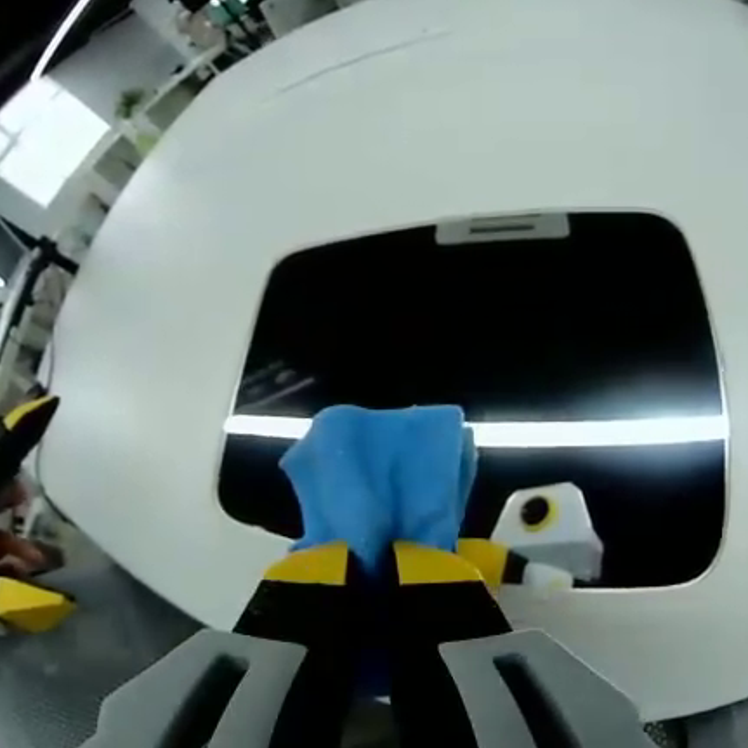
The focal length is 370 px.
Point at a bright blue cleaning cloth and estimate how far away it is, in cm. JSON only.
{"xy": [377, 476], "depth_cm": 11.2}
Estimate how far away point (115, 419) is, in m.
0.271
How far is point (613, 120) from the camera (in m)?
0.145
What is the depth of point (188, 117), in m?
0.657
